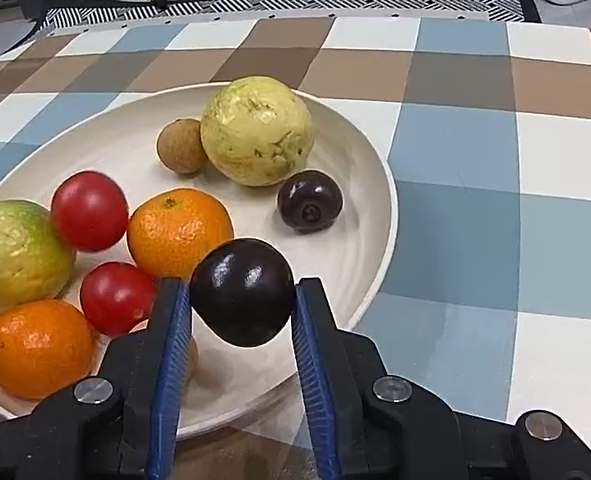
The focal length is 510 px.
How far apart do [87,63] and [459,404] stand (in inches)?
14.07

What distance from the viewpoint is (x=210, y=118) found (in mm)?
199

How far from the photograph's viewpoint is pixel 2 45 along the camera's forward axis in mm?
1821

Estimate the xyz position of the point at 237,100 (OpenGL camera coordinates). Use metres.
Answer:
(-0.022, 0.055, -0.193)

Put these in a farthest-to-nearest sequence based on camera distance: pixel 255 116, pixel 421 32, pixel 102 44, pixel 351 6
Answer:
pixel 351 6 > pixel 102 44 > pixel 421 32 > pixel 255 116

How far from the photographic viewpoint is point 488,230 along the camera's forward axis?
19.1 cm

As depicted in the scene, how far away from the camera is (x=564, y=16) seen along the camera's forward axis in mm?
1213

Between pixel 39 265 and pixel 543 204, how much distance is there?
0.662 feet

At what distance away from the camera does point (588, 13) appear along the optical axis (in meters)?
1.209

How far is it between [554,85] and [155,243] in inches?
9.13

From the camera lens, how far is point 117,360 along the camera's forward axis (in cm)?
8.6

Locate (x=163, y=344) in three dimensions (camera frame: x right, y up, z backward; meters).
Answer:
(-0.023, -0.019, -0.087)

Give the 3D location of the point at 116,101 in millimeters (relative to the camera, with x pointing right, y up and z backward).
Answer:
(-117, 89, -305)

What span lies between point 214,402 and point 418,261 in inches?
3.49

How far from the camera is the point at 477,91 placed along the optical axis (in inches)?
9.99

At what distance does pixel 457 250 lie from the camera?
7.35 inches

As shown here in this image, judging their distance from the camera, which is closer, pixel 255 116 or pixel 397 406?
pixel 397 406

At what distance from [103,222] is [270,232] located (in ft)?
0.217

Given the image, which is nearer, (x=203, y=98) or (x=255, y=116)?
(x=255, y=116)

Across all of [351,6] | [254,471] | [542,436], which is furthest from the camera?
[351,6]

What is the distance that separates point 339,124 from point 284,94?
0.028 metres

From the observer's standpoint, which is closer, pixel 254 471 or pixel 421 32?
pixel 254 471

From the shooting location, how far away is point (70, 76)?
350 millimetres
